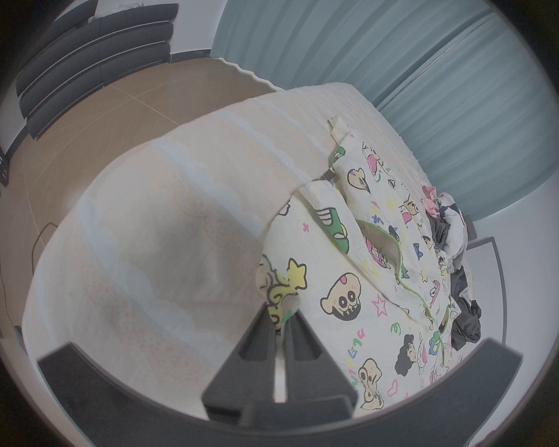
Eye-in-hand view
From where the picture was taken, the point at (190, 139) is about 11 centimetres away.
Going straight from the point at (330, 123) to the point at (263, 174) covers 22 centimetres.
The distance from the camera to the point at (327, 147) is 19 centimetres.
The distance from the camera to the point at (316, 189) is 12 centimetres.
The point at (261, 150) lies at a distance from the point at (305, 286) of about 12 centimetres.
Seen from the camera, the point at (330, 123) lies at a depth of 24 centimetres.
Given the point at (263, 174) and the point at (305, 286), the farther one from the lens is the point at (263, 174).
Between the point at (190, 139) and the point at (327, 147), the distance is 17 centimetres.
